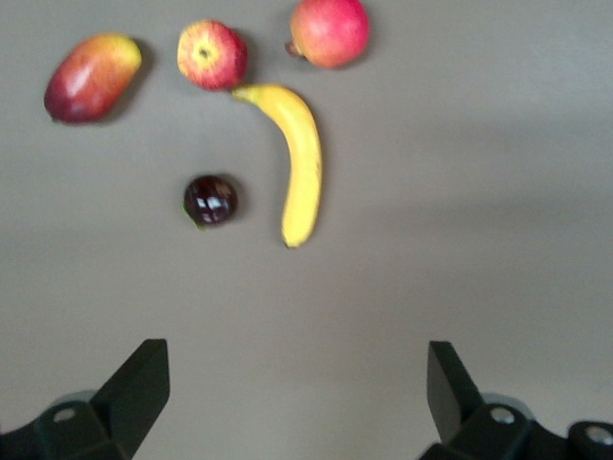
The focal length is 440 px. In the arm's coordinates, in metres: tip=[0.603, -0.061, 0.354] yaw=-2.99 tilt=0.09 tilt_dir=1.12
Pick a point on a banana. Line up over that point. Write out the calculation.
Banana: at (295, 159)
Where the gripper would land: (332, 200)
Offset right in the image ≈ -0.039 m
Offset up in the image ≈ 0.051 m
Image right, in the arm's axes = (cos(yaw), sin(yaw)) = (cos(-2.99), sin(-2.99)) = (-0.989, -0.151)
Image up, in the arm's axes = (-sin(yaw), cos(yaw)) = (0.151, -0.989)
Move = offset right × image right + offset up × image up = -0.039 × (-0.989, -0.151) + 0.051 × (0.151, -0.989) = (0.046, -0.045) m
Target = tip + move = (0.603, -0.061) + (0.046, -0.045) = (0.649, -0.106) m
Distance to move = √(0.046² + (-0.045)²) = 0.064 m
Lined up before the move (within 0.02 m)? 0.064 ≥ 0.02, so no
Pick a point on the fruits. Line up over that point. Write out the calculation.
Fruits: at (300, 204)
Where the gripper would land: (332, 200)
Offset right in the image ≈ -0.034 m
Offset up in the image ≈ 0.001 m
Image right, in the arm's axes = (cos(yaw), sin(yaw)) = (cos(-2.99), sin(-2.99)) = (-0.989, -0.151)
Image up, in the arm's axes = (-sin(yaw), cos(yaw)) = (0.151, -0.989)
Move = offset right × image right + offset up × image up = -0.034 × (-0.989, -0.151) + 0.001 × (0.151, -0.989) = (0.034, 0.004) m
Target = tip + move = (0.603, -0.061) + (0.034, 0.004) = (0.637, -0.057) m
Distance to move = √(0.034² + 0.004²) = 0.034 m
Lined up before the move (within 0.02 m)? 0.034 ≥ 0.02, so no
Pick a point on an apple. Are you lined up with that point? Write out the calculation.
Apple: at (210, 52)
Where the gripper would land: (332, 200)
Offset right in the image ≈ -0.115 m
Offset up in the image ≈ 0.161 m
Image right, in the arm's axes = (cos(yaw), sin(yaw)) = (cos(-2.99), sin(-2.99)) = (-0.989, -0.151)
Image up, in the arm's axes = (-sin(yaw), cos(yaw)) = (0.151, -0.989)
Move = offset right × image right + offset up × image up = -0.115 × (-0.989, -0.151) + 0.161 × (0.151, -0.989) = (0.138, -0.142) m
Target = tip + move = (0.603, -0.061) + (0.138, -0.142) = (0.741, -0.203) m
Distance to move = √(0.138² + (-0.142)²) = 0.198 m
Lined up (within 0.02 m)? 0.198 ≥ 0.02, so no
